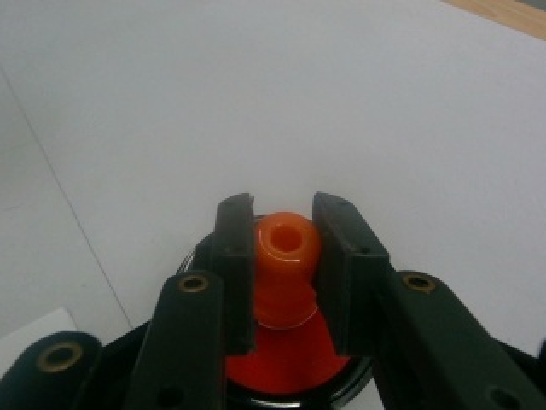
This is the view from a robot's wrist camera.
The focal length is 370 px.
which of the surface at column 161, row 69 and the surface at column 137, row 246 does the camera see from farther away the surface at column 161, row 69
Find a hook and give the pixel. This photo doesn't show any hook.
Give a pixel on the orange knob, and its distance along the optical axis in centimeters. column 287, row 248, 10 cm
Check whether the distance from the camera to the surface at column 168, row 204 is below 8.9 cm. no
